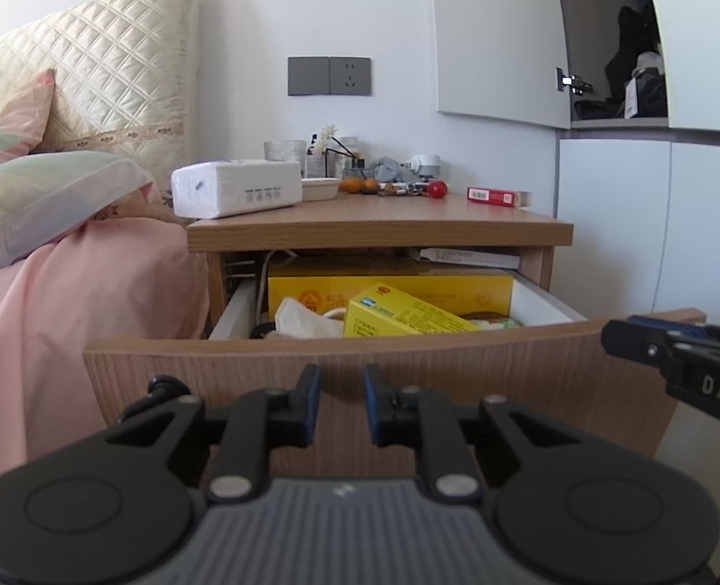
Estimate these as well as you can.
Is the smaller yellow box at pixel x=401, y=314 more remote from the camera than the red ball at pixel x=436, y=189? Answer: No.
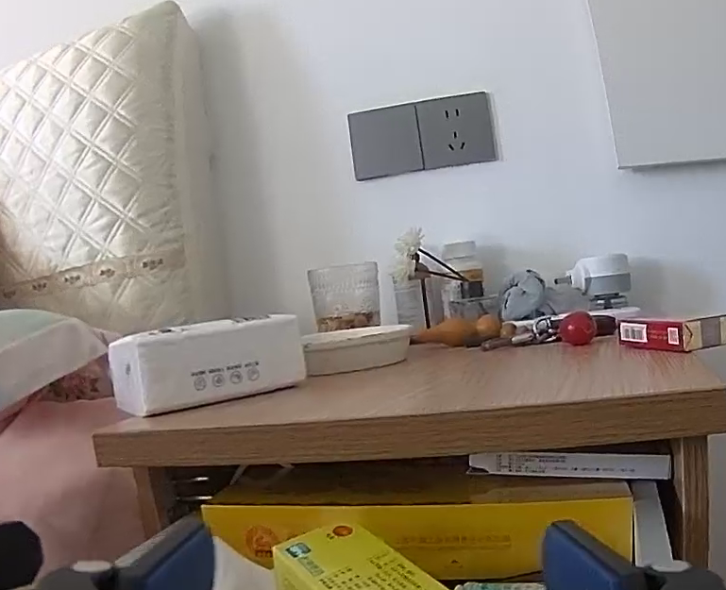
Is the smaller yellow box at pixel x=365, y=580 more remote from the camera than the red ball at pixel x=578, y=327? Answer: No.
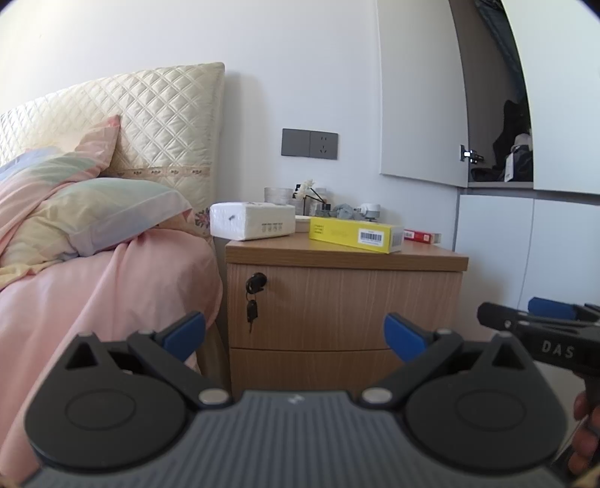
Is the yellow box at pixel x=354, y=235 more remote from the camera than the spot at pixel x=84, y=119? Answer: No.
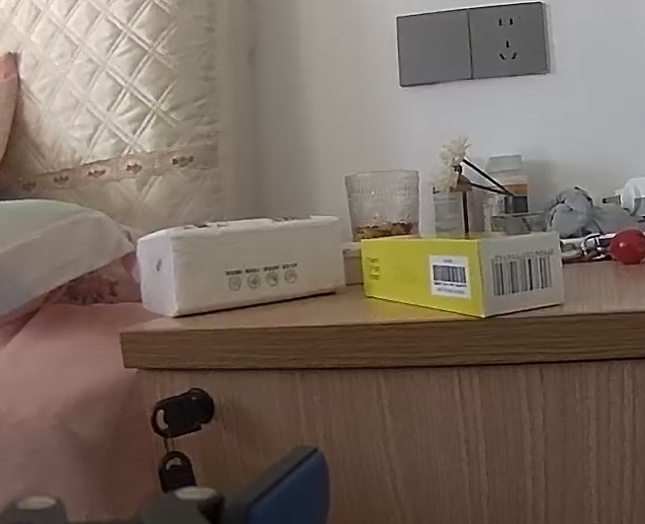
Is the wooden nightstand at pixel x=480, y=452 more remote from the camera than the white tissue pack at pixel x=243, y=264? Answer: No.
